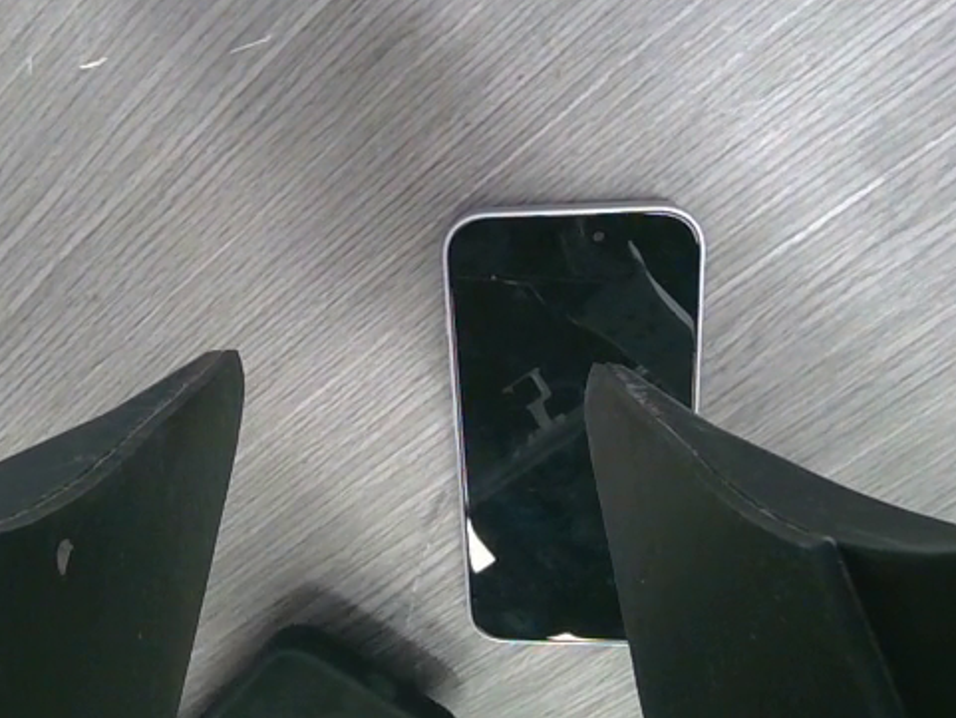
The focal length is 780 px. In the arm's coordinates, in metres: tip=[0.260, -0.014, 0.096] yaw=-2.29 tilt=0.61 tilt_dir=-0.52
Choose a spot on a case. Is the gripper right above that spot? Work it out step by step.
Case: at (318, 711)
Where the gripper would land: (451, 279)
Gap right in the picture ≈ -0.045 m
Gap up in the picture ≈ -0.163 m
Picture right, in the arm's axes = (cos(yaw), sin(yaw)) = (cos(-2.29), sin(-2.29)) = (-0.659, -0.752)
Picture up, in the arm's axes = (-sin(yaw), cos(yaw)) = (0.752, -0.659)
Move = gap right × picture right + gap up × picture up = -0.045 × (-0.659, -0.752) + (-0.163) × (0.752, -0.659) = (-0.093, 0.141) m
Goal = tip + move = (0.260, -0.014) + (-0.093, 0.141) = (0.167, 0.127) m
Distance to move = √((-0.093)² + 0.141²) = 0.169 m
Lined up (within 0.02 m)? 0.169 ≥ 0.02, so no
